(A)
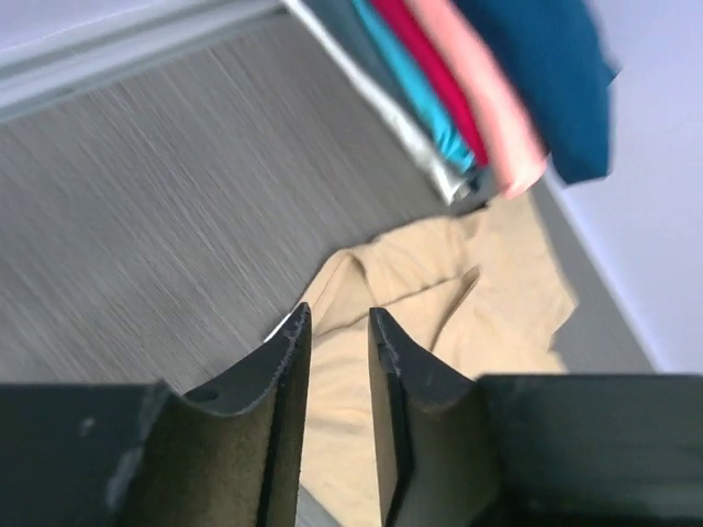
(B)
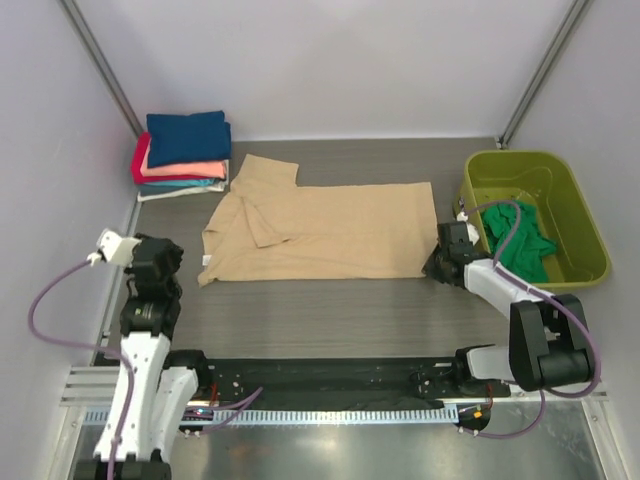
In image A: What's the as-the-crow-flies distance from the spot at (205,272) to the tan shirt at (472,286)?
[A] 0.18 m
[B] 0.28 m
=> B
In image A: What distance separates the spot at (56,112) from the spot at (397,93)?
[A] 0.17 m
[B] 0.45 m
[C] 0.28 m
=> C
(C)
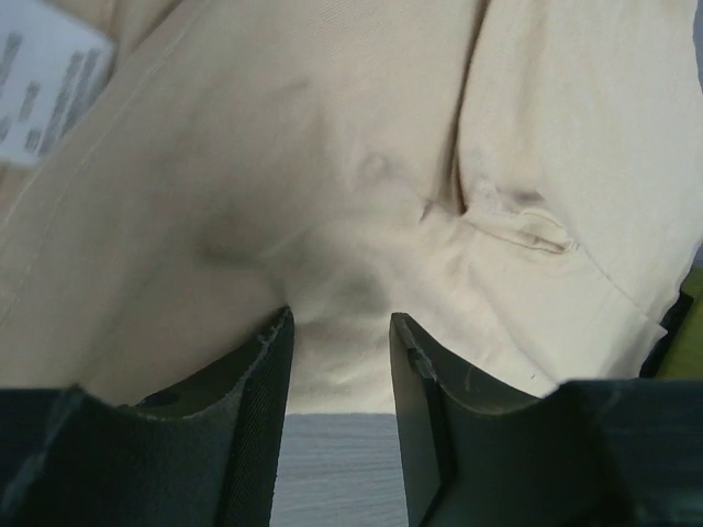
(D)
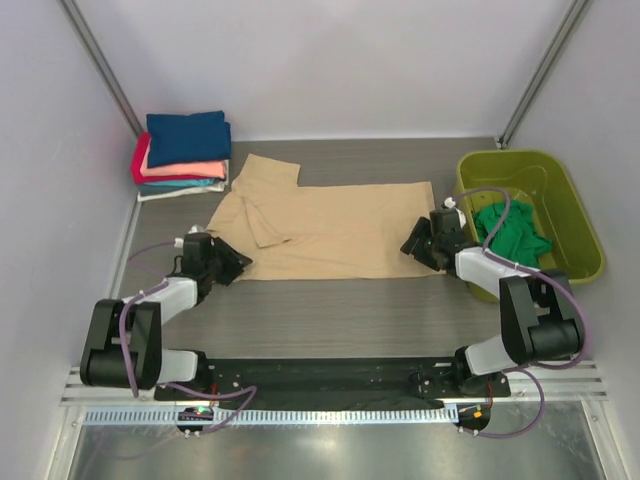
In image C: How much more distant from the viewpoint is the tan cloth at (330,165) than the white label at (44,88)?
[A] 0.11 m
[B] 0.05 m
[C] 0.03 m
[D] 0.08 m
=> B
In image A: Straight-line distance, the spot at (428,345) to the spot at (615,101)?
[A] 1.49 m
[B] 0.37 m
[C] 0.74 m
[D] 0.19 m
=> B
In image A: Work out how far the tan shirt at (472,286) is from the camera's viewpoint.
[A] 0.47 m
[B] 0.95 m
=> A
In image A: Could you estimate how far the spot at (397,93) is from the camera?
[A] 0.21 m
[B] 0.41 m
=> B
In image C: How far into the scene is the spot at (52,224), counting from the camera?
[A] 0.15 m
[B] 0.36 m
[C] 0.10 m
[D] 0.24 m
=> C
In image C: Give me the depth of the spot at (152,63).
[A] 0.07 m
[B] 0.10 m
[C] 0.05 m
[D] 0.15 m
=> B
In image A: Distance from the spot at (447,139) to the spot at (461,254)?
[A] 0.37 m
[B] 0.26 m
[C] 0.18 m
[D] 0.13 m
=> D
